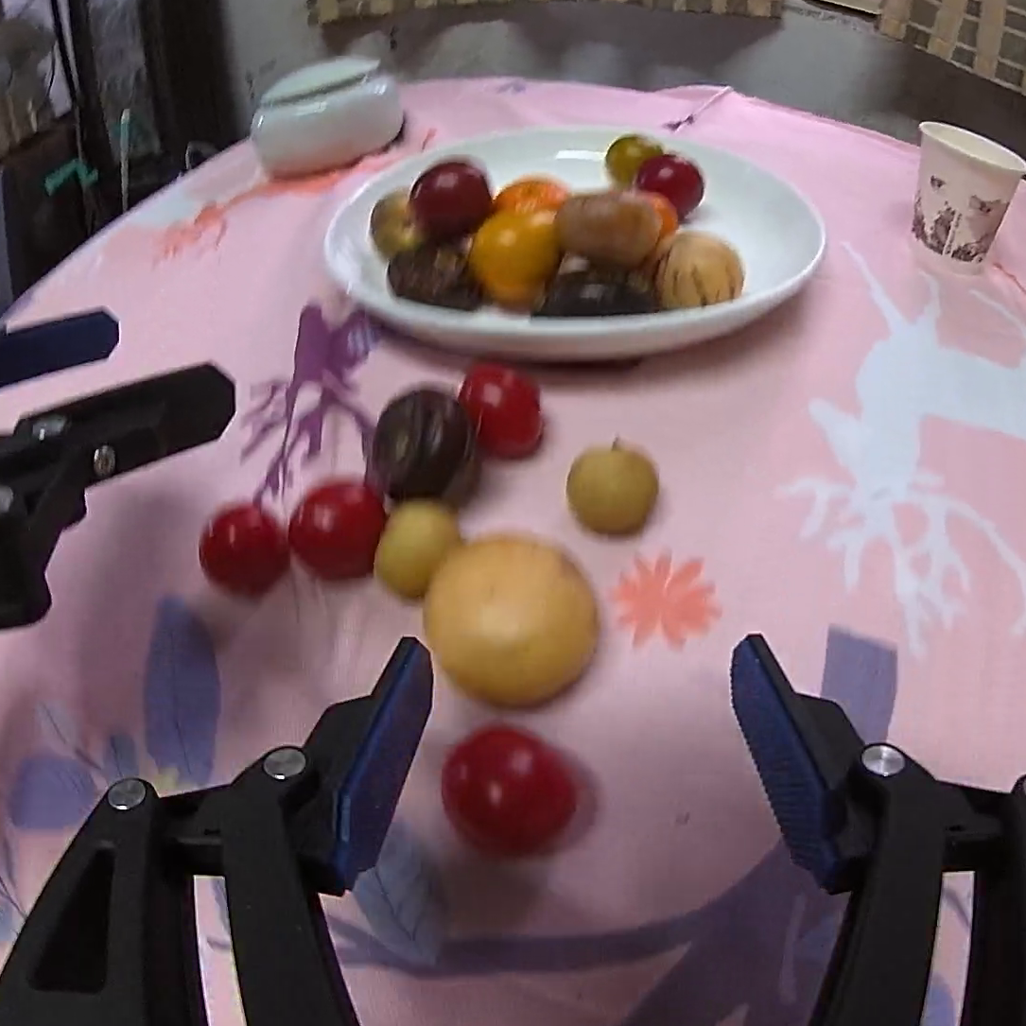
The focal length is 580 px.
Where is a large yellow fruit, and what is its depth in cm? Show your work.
Pixel: (511, 609)
Opposite edges: (424, 621), (599, 621)
Apparent size = 599 − 424 = 175 px
Actual size ≈ 4.4 cm
Depth = focal length × actual size ÷ apparent size = 580 × 4.4 ÷ 175 = 14.6 cm
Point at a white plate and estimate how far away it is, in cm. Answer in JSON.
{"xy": [758, 212], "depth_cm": 29.3}
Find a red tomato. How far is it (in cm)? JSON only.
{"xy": [506, 789], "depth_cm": 11.3}
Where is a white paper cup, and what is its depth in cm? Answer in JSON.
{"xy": [968, 178], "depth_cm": 23.7}
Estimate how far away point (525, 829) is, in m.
0.111
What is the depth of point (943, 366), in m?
0.229
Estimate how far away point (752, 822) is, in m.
0.128
